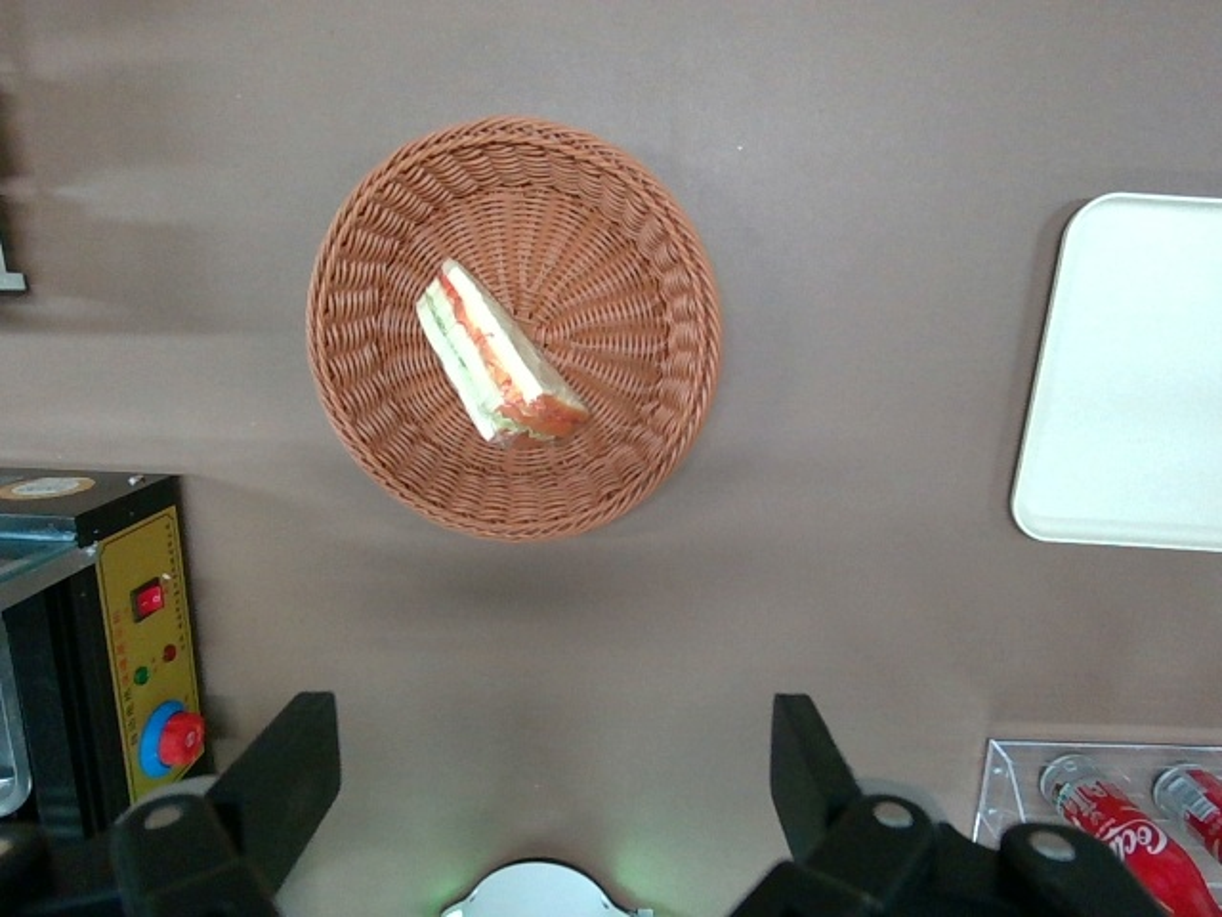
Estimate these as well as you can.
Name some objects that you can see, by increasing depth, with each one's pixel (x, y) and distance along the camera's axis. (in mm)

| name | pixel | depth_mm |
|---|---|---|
| wrapped sandwich | [508, 390] | 463 |
| brown wicker basket | [579, 241] | 542 |
| white tray | [1121, 444] | 576 |
| red soda bottle | [1077, 789] | 626 |

